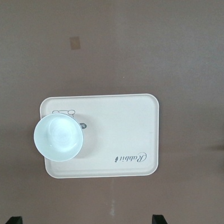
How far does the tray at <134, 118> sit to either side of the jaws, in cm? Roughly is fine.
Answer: right by 9 centimetres
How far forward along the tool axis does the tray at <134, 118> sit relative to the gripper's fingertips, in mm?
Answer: about 413 millimetres
